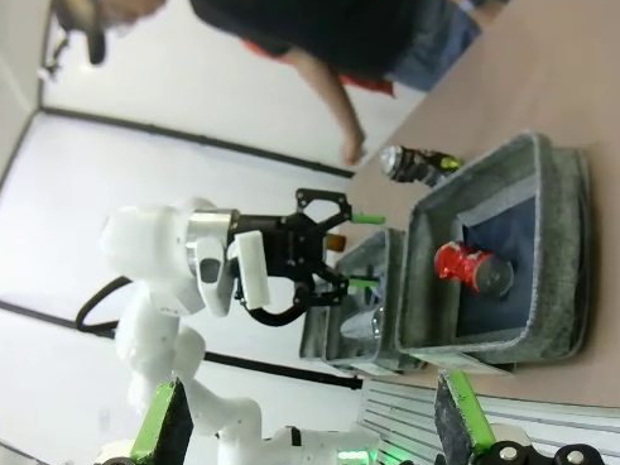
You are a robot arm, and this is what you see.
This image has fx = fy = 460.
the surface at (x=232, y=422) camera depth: 1036mm
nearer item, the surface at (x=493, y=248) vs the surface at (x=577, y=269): the surface at (x=577, y=269)
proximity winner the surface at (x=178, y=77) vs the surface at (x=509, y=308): the surface at (x=509, y=308)
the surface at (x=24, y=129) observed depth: 1716mm
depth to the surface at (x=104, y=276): 1617mm
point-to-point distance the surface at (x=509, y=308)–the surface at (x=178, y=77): 1688mm
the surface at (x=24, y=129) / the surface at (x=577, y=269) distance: 2057mm
